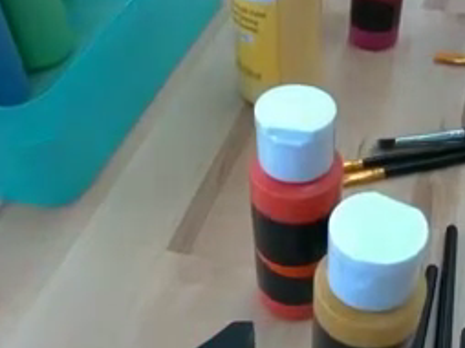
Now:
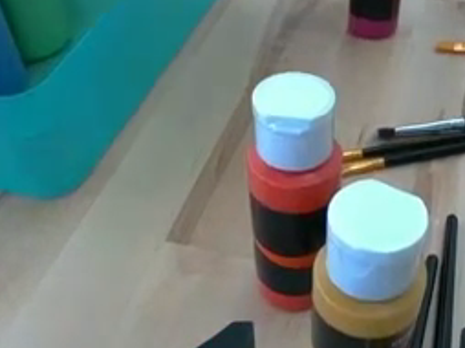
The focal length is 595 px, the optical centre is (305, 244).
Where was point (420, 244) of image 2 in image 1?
[420, 255]
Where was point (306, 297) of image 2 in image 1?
[307, 307]
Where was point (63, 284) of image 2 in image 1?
[64, 293]
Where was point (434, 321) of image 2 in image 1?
[434, 331]
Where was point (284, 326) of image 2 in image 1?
[285, 334]
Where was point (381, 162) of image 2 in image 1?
[382, 172]
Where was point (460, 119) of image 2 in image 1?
[460, 130]
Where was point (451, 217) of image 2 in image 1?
[450, 227]
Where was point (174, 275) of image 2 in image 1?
[176, 284]
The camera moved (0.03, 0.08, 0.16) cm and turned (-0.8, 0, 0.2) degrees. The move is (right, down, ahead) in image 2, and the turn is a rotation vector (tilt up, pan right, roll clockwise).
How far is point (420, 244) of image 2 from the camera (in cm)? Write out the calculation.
In image 1: (420, 255)
Lens distortion: small
With the camera's turn undone = (420, 255) rotated by (0.8, 0, -0.2) degrees = (420, 246)
Shift in y = 246 - 244 = 2 px, too small to triangulate
Depth ~ 15.9 cm
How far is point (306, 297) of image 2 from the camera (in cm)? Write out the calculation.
In image 1: (307, 307)
Lens distortion: small
With the camera's turn undone = (307, 307) rotated by (0.8, 0, -0.2) degrees = (307, 299)
Shift in y = 299 - 297 = 2 px, too small to triangulate
Depth ~ 25.2 cm
